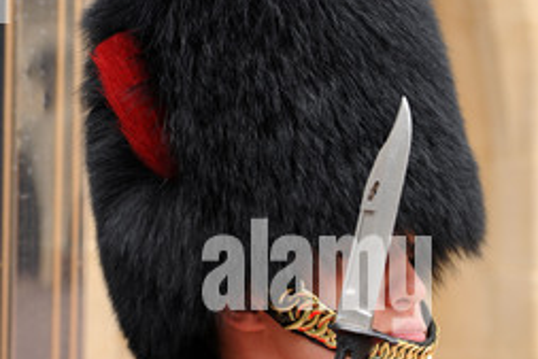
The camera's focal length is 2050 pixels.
Q1. Check the length of the bayonet blade.
A1. 17 cm

Q2. How wide should I open the fingers to get around the gold chin strap chain?
A2. 3 cm

Q3. How far from the bayonet blade located at <375, 228> is the gold chin strap chain located at <324, 332>?
A3. 11 cm

